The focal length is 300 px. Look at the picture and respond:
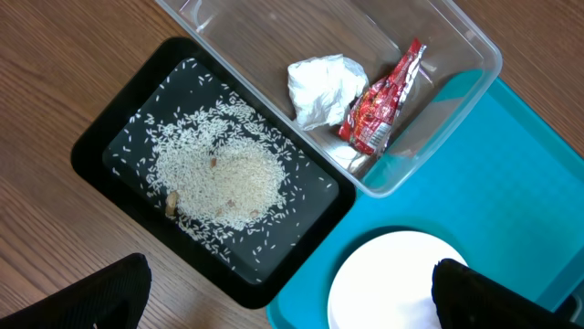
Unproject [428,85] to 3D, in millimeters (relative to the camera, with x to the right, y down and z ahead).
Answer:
(168, -100, 367)

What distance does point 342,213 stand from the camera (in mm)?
355

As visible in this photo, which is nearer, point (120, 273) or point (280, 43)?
point (120, 273)

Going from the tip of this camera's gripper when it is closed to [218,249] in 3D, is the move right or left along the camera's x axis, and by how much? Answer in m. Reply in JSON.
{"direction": "left", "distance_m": 0.090}

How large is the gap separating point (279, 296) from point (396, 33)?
1.142ft

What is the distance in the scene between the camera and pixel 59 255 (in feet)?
1.152

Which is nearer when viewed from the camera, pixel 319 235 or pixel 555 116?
pixel 319 235

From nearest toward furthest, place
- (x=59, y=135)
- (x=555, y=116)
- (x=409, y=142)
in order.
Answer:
1. (x=409, y=142)
2. (x=59, y=135)
3. (x=555, y=116)

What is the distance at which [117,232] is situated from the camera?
0.355 metres

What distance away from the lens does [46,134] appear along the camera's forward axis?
0.345m

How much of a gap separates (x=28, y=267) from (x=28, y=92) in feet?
0.676

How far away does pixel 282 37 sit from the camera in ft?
1.174

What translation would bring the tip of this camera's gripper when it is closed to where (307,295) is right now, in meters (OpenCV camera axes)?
(0.019, 0.128, 0.274)

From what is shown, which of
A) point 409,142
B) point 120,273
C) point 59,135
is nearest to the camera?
point 120,273

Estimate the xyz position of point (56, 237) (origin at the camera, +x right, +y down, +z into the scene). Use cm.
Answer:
(-28.3, 8.5, 35.0)

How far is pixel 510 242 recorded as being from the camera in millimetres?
386

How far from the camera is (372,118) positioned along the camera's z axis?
33.5cm

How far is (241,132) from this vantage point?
356mm

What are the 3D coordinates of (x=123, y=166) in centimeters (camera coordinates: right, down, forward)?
(-20.1, 0.1, 34.9)

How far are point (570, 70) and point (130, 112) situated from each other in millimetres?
559

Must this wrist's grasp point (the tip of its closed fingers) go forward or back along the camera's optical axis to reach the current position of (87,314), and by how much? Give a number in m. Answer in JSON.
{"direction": "back", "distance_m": 0.028}

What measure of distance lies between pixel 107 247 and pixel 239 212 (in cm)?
16.5

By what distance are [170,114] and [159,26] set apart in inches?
4.18

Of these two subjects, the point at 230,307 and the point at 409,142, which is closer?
the point at 409,142

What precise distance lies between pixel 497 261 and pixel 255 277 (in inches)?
12.47

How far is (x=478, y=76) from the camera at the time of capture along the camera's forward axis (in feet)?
0.948

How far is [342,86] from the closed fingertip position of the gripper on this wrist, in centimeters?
26.2
